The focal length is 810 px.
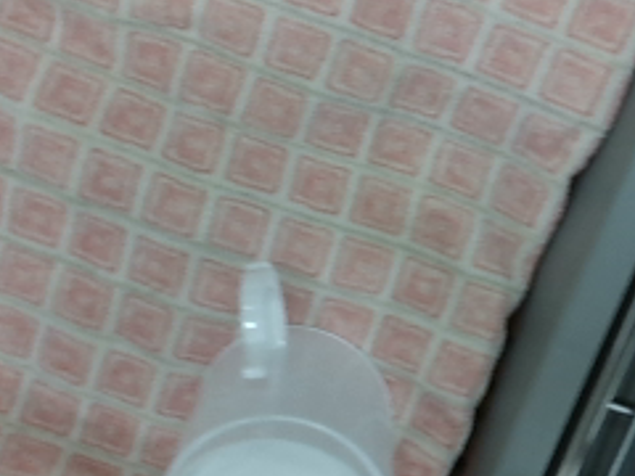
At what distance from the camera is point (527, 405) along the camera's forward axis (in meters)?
0.266

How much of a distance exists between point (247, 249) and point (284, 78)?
6.0 cm

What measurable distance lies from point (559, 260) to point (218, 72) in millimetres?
131

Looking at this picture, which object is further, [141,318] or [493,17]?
[141,318]

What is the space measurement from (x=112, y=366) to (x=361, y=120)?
12.4cm

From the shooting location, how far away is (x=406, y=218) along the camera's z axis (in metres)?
0.277

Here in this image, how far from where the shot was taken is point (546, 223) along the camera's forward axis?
0.274 meters

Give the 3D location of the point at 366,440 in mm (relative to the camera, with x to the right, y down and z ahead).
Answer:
(14, 59, 237)

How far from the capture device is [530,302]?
0.934ft

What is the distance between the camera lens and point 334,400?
24.8 cm

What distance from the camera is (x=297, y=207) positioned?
278 millimetres

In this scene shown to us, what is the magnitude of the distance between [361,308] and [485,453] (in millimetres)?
67

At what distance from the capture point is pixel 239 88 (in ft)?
0.889

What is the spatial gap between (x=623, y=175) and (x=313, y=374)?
0.115 metres

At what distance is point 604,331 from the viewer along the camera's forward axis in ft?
0.844

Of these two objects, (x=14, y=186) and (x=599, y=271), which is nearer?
(x=599, y=271)

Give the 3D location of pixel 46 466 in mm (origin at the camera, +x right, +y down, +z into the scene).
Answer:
(-94, 79, 291)

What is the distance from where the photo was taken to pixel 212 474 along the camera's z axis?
0.221 meters

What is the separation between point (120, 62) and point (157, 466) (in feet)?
0.477

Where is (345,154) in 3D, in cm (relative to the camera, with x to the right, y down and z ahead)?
(1.0, -2.9, 27.8)
